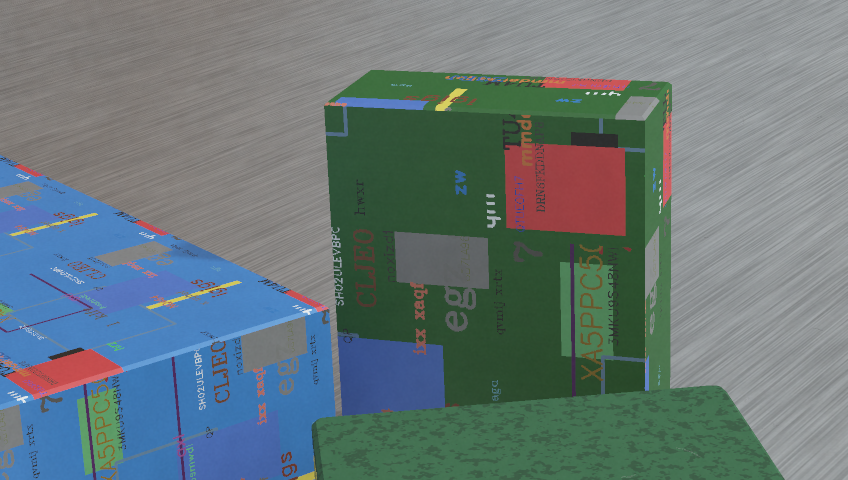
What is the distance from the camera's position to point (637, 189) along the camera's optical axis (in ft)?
1.32

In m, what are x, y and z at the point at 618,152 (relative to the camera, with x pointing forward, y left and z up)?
(0.401, -0.042, 0.019)

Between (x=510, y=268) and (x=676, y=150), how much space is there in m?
0.28

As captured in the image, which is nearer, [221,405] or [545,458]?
[545,458]

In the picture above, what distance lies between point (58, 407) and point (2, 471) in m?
0.02

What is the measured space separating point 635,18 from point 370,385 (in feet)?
1.64

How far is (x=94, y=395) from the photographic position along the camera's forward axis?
37.4cm

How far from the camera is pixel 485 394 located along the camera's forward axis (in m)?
0.43

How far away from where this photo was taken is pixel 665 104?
0.42 meters

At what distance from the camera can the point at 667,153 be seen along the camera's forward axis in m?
0.42

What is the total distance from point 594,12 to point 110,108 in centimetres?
26.5

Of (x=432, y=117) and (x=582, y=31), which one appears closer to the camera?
(x=432, y=117)

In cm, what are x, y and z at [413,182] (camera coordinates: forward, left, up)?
(41.9, 0.2, 1.3)

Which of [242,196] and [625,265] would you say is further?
[242,196]

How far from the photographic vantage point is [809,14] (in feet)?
2.94

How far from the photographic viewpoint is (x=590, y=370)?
1.380ft

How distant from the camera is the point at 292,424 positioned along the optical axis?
0.41 meters
